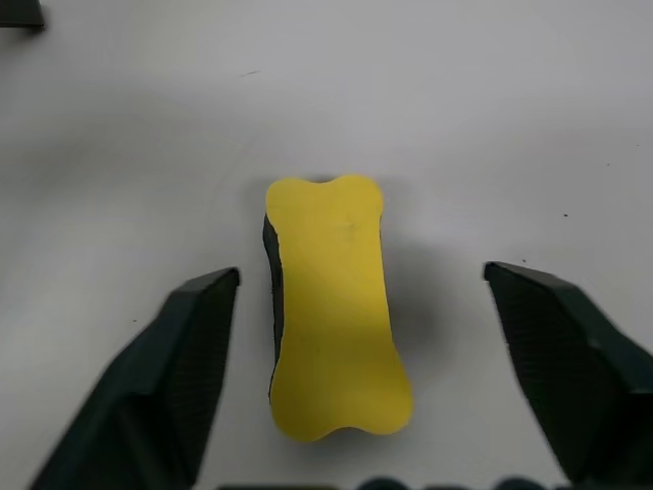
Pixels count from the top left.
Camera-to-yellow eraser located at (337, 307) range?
11.0cm
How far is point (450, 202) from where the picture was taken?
14.1cm
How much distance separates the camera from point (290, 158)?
14.3cm
